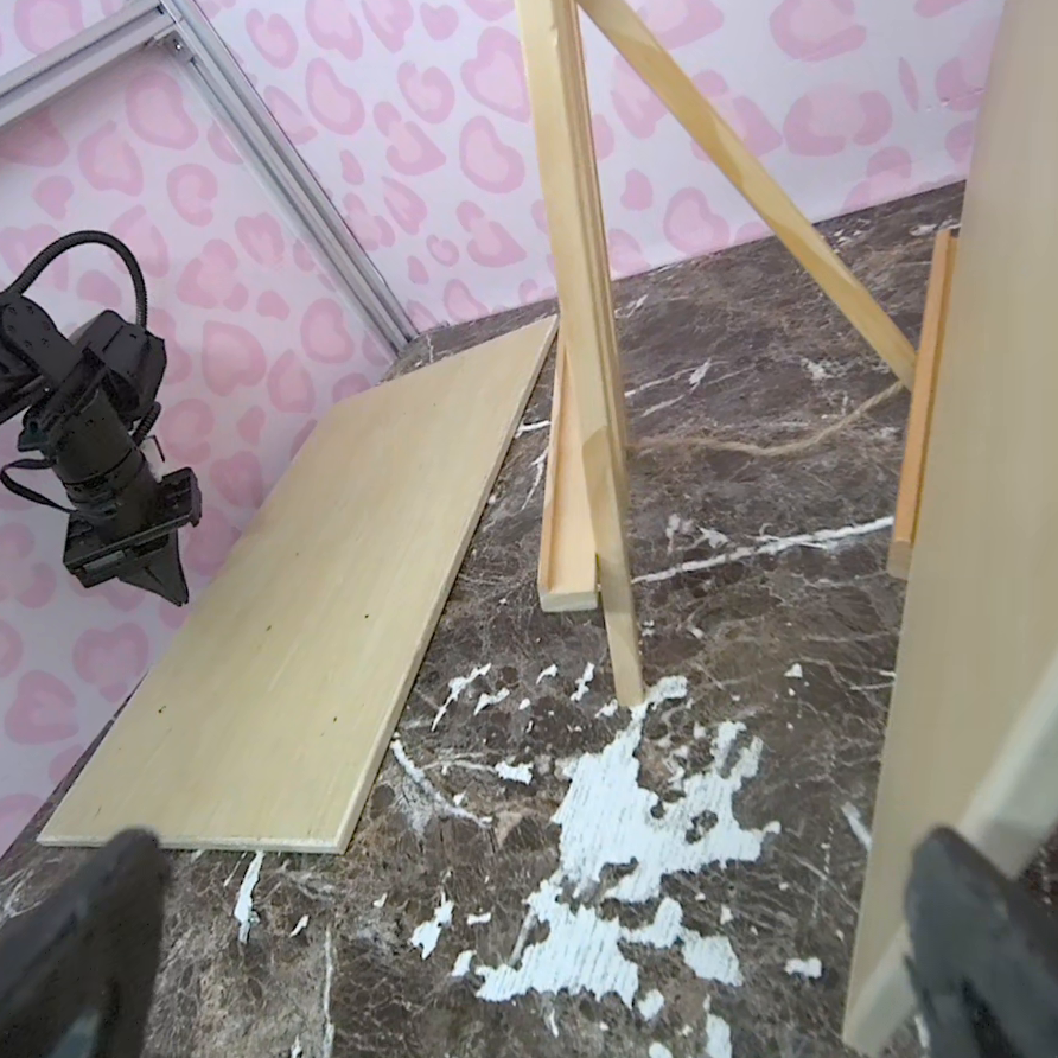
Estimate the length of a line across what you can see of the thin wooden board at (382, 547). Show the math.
Real span ≈ 45.4 cm
Edges: (187, 847), (527, 326)
Span in the image = √((527 − 187)² + (847 − 326)²) = 622 px
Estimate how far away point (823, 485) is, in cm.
40.0
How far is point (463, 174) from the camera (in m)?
0.780
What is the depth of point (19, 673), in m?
0.664
